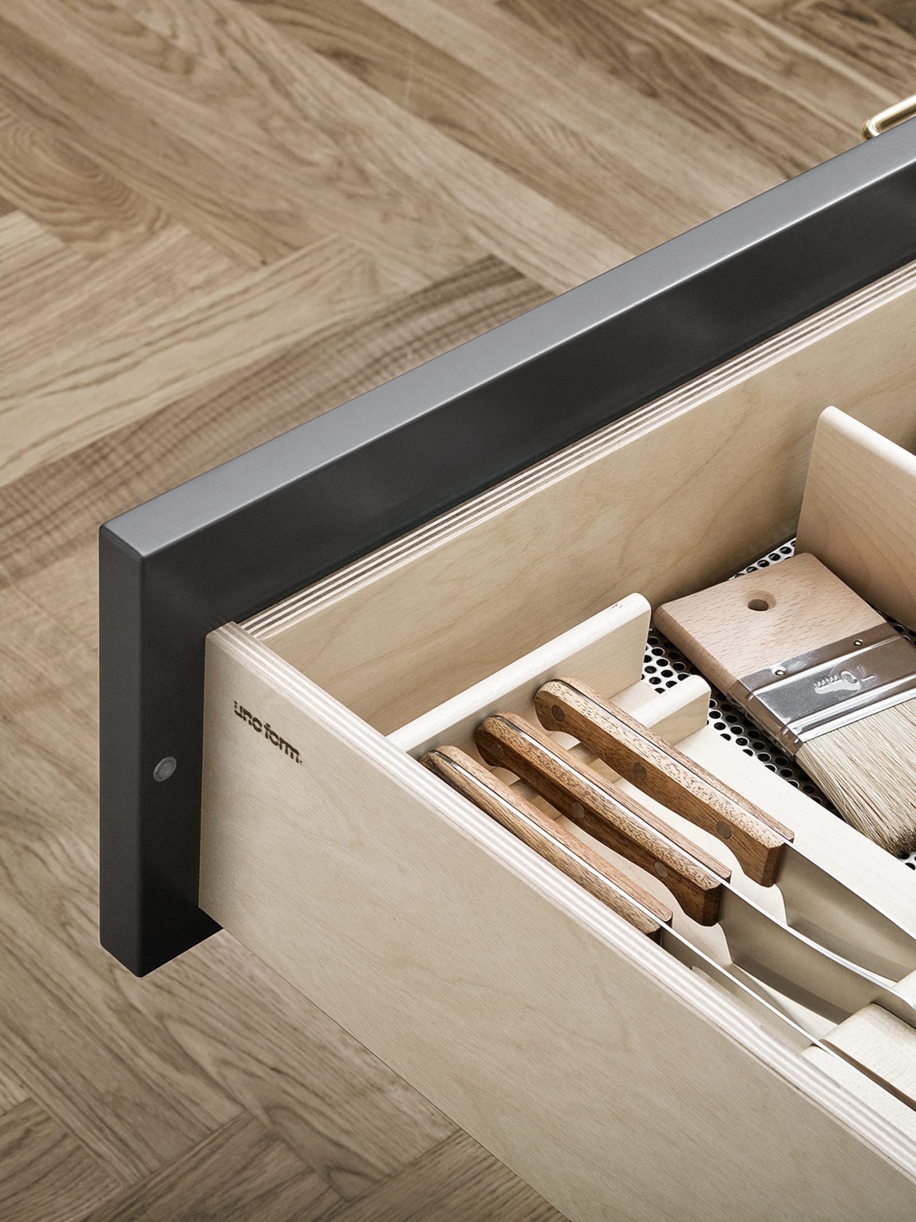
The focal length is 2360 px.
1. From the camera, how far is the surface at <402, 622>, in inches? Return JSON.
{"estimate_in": 31}
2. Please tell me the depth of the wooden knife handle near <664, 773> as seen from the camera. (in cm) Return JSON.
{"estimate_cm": 76}
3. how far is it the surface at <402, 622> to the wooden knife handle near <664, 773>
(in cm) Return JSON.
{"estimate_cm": 10}
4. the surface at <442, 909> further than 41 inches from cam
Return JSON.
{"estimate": false}
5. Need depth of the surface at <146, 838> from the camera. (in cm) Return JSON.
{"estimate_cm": 76}
